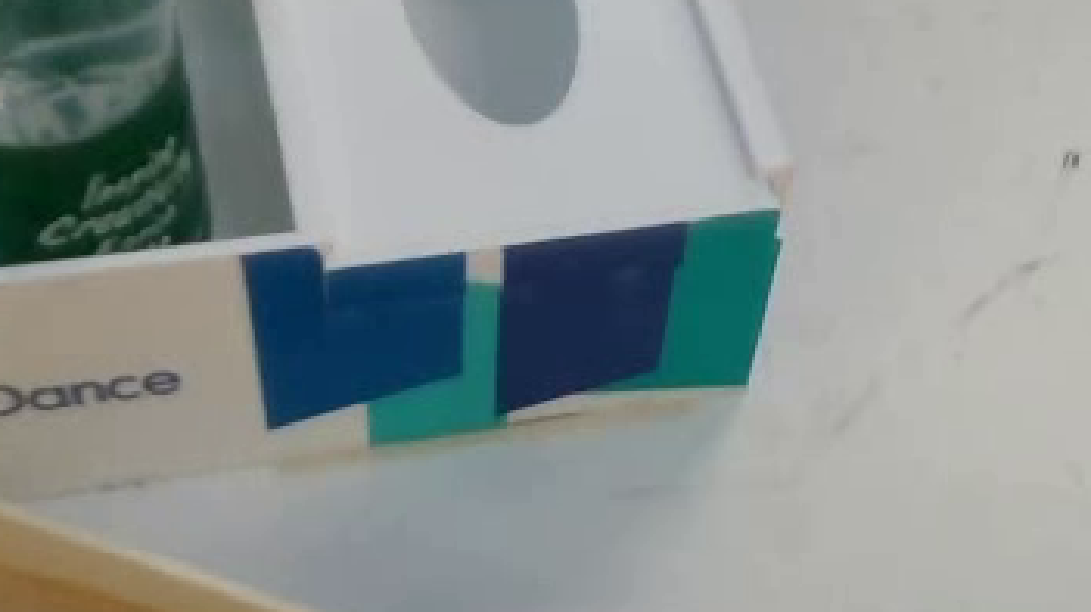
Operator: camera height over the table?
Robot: 38.9 cm
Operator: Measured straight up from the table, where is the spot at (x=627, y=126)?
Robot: 7.6 cm
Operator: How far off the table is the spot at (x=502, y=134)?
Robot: 7.7 cm
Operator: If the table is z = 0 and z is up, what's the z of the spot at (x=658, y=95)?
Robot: 7.7 cm
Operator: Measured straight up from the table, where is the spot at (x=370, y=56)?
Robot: 7.7 cm
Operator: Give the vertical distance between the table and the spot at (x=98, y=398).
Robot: 3.6 cm
